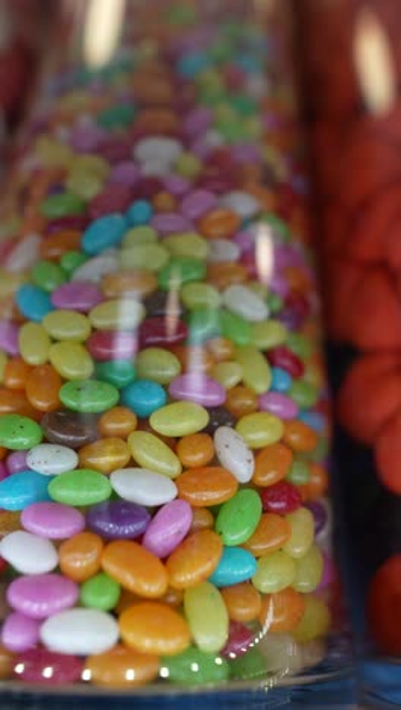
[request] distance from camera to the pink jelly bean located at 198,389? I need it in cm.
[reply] That's 39.1 cm.
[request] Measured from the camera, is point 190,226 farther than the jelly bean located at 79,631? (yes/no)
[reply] yes
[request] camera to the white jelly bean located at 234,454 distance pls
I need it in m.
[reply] 0.379 m from the camera.
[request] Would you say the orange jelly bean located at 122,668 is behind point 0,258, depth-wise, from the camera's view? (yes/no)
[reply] no
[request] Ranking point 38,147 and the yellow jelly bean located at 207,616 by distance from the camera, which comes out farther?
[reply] Point 38,147 is further away.
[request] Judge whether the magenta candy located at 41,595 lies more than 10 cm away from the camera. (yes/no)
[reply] yes
